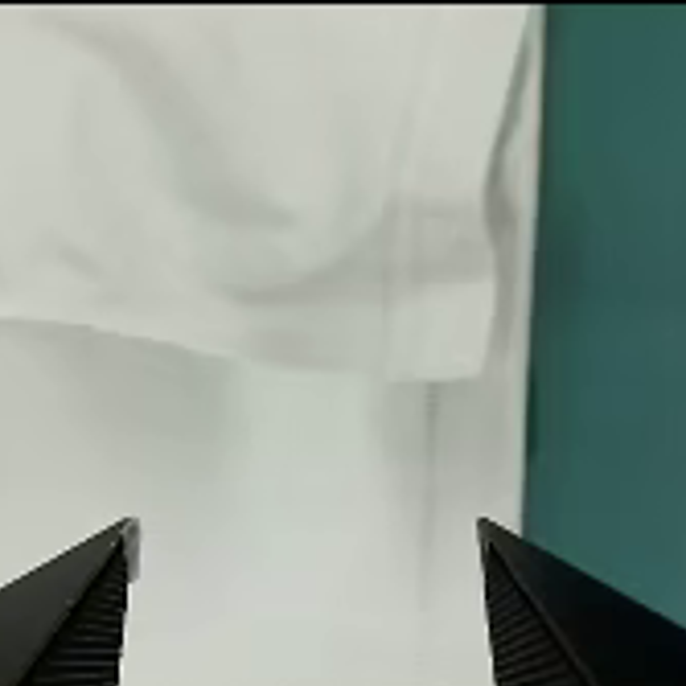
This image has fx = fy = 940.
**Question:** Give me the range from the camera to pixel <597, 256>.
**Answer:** About 27.2 centimeters

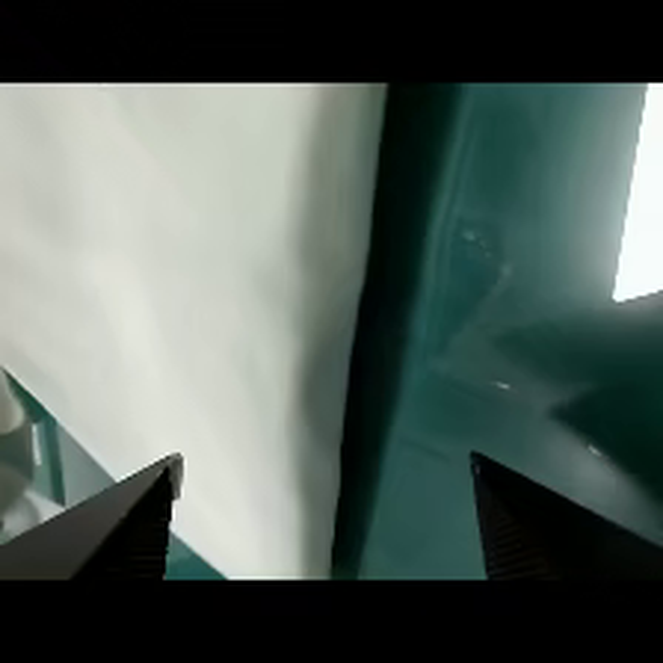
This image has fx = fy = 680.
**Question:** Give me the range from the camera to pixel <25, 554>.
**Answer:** About 11.0 centimeters

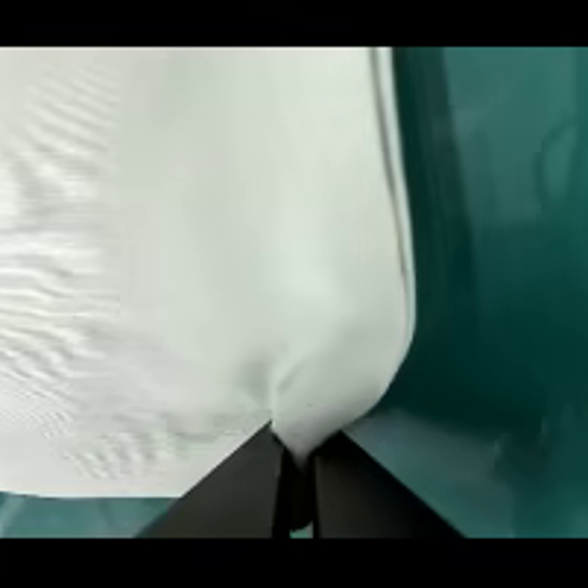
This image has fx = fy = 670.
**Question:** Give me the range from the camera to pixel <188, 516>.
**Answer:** About 10.7 centimeters

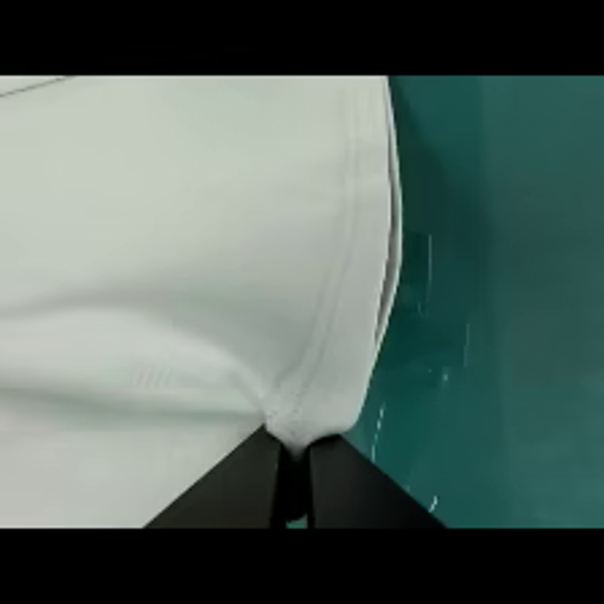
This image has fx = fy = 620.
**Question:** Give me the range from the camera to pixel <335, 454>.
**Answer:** About 13.9 centimeters

